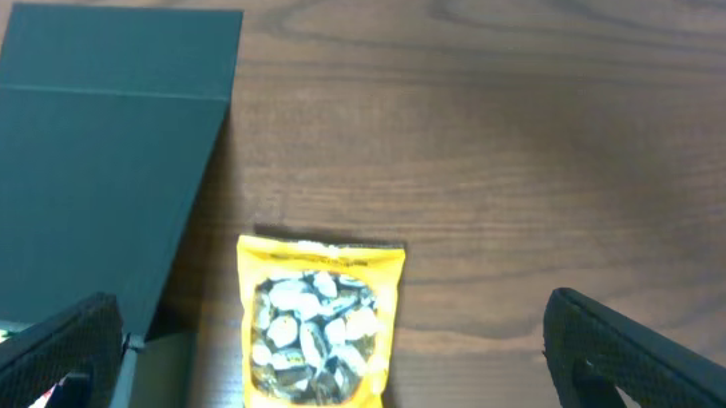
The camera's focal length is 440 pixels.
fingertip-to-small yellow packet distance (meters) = 0.18
